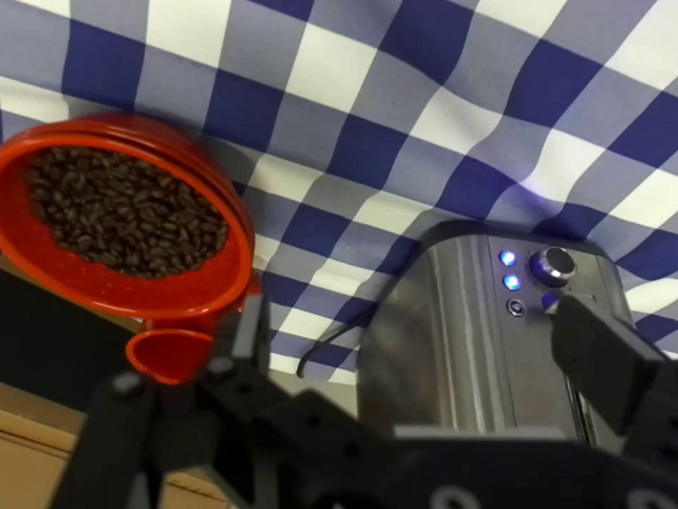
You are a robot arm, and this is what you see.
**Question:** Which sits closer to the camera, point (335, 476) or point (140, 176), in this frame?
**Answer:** Point (335, 476)

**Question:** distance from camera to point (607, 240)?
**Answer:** 380 millimetres

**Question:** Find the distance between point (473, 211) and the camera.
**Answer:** 361 millimetres

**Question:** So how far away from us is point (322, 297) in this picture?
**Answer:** 447 millimetres

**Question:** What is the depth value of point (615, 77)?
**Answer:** 290 millimetres

